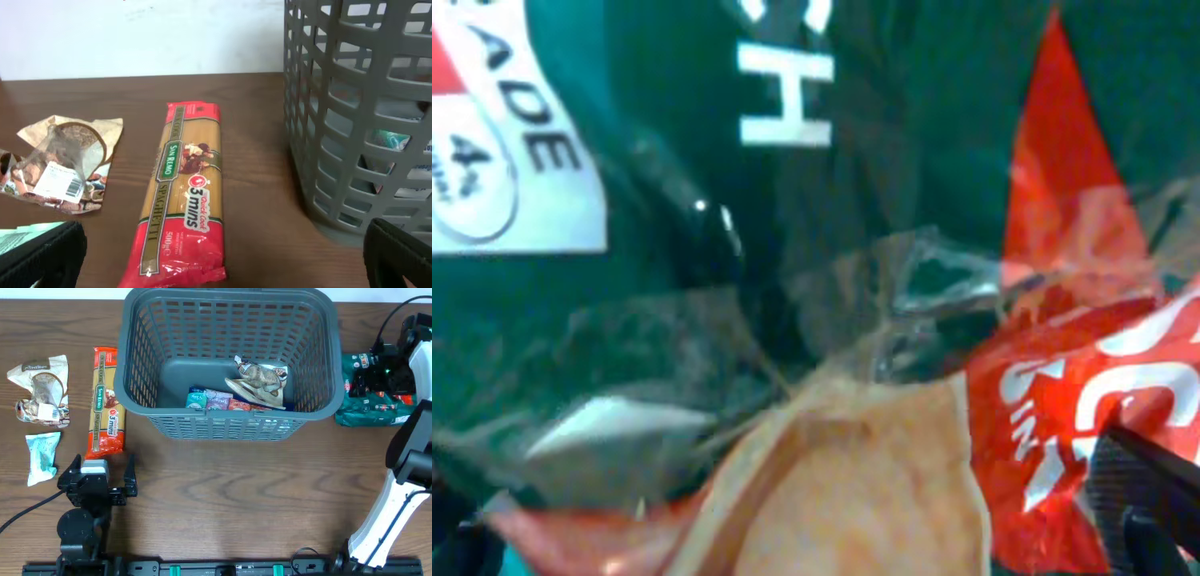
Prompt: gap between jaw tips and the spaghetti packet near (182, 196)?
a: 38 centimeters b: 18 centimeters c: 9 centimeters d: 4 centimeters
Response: b

